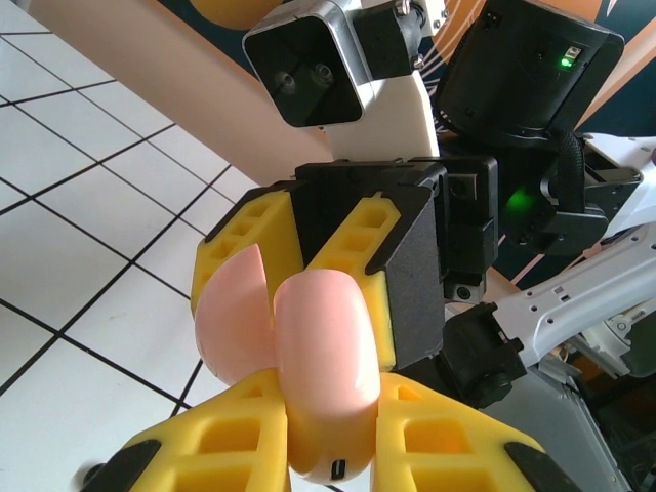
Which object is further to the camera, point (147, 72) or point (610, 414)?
point (610, 414)

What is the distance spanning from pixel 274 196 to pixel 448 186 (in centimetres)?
6.9

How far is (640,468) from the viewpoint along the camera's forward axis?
2826 millimetres

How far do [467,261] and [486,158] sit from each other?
40 mm

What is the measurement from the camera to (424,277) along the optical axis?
0.421 feet

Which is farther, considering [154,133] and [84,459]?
[154,133]

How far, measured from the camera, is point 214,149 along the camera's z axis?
69.1cm

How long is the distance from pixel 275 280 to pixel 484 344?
1.052 feet

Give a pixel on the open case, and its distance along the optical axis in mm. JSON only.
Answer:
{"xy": [318, 347], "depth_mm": 75}

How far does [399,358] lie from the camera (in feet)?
0.396

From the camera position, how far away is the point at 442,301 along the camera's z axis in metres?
0.139

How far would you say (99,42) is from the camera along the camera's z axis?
632 mm

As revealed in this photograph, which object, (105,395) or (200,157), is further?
(200,157)

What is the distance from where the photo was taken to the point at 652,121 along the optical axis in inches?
23.35

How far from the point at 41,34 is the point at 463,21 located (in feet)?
1.868

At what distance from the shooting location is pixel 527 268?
71.6cm

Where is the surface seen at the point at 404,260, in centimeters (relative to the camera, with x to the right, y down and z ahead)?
(2.3, 0.4, 11.7)

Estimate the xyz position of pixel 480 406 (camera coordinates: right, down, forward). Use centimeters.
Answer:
(15.7, 16.1, 41.1)
